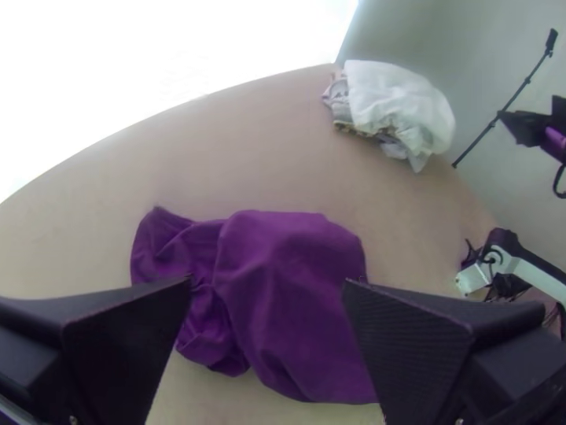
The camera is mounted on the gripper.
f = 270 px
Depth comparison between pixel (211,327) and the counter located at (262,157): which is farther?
The counter located at (262,157), it's more distant.
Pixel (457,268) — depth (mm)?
About 482 mm from the camera.
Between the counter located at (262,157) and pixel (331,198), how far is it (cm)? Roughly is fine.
Straight line: 15 cm.
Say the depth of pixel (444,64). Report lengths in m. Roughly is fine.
Roughly 1.39 m.
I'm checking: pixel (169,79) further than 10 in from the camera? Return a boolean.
true
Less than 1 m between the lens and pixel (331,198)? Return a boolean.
true
